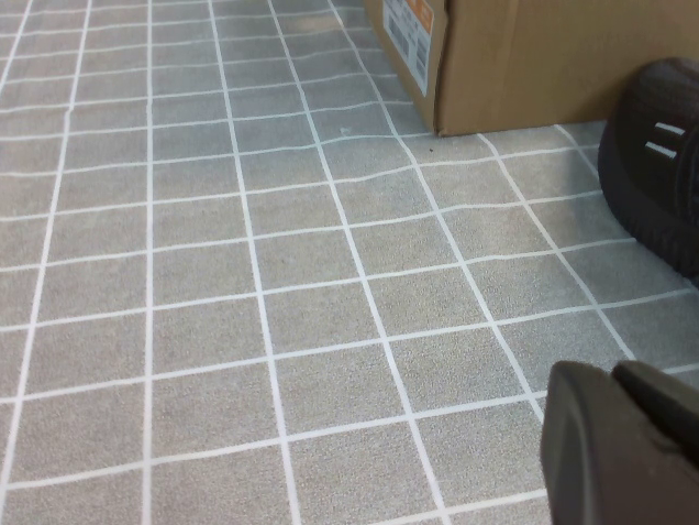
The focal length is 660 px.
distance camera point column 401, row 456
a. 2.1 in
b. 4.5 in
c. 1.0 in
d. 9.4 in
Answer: d.
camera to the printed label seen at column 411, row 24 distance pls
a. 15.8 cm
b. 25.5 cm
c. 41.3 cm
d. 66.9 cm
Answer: c.
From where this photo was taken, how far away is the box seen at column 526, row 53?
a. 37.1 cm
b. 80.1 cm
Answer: a.
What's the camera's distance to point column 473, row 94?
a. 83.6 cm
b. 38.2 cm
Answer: b.
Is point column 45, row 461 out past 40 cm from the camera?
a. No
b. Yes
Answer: a.
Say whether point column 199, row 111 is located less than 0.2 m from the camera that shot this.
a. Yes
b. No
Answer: b.
